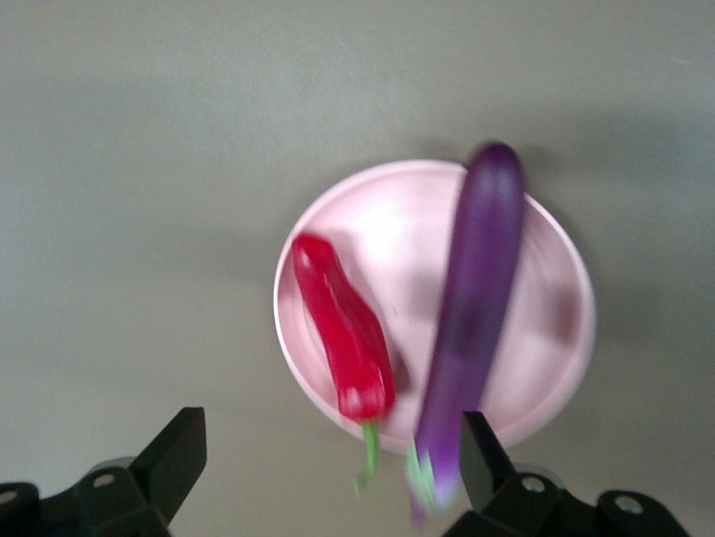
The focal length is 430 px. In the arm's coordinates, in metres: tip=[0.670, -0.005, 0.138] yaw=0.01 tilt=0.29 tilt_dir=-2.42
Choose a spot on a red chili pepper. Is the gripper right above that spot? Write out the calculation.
Red chili pepper: at (346, 323)
Going straight down, the gripper lands at: (391, 307)
Gap right in the image ~ -0.021 m
Gap up in the image ~ 0.003 m
Image right, in the arm's axes = (cos(yaw), sin(yaw)) = (cos(0.01), sin(0.01)) = (1.000, 0.010)
Image up, in the arm's axes = (-sin(yaw), cos(yaw)) = (-0.010, 1.000)
Move = gap right * image right + gap up * image up = -0.021 * (1.000, 0.010) + 0.003 * (-0.010, 1.000) = (-0.021, 0.003) m
Target = tip + move = (0.670, -0.005) + (-0.021, 0.003) = (0.649, -0.002) m
Distance to move = sqrt((-0.021)**2 + 0.003**2) = 0.021 m
Lined up (within 0.02 m)? 0.021 >= 0.02, so no
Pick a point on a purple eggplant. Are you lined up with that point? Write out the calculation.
Purple eggplant: at (493, 201)
Going straight down, the gripper lands at: (391, 307)
Gap right in the image ~ 0.059 m
Gap up in the image ~ 0.079 m
Image right, in the arm's axes = (cos(yaw), sin(yaw)) = (cos(0.01), sin(0.01)) = (1.000, 0.010)
Image up, in the arm's axes = (-sin(yaw), cos(yaw)) = (-0.010, 1.000)
Move = gap right * image right + gap up * image up = 0.059 * (1.000, 0.010) + 0.079 * (-0.010, 1.000) = (0.058, 0.080) m
Target = tip + move = (0.670, -0.005) + (0.058, 0.080) = (0.728, 0.075) m
Distance to move = sqrt(0.058**2 + 0.080**2) = 0.099 m
Lined up (within 0.02 m)? 0.099 >= 0.02, so no
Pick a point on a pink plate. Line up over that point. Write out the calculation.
Pink plate: at (385, 218)
Going straight down, the gripper lands at: (391, 307)
Gap right in the image ~ -0.002 m
Gap up in the image ~ 0.062 m
Image right, in the arm's axes = (cos(yaw), sin(yaw)) = (cos(0.01), sin(0.01)) = (1.000, 0.010)
Image up, in the arm's axes = (-sin(yaw), cos(yaw)) = (-0.010, 1.000)
Move = gap right * image right + gap up * image up = -0.002 * (1.000, 0.010) + 0.062 * (-0.010, 1.000) = (-0.003, 0.062) m
Target = tip + move = (0.670, -0.005) + (-0.003, 0.062) = (0.667, 0.057) m
Distance to move = sqrt((-0.003)**2 + 0.062**2) = 0.062 m
Lined up to begin with (within 0.02 m)? 0.062 >= 0.02, so no
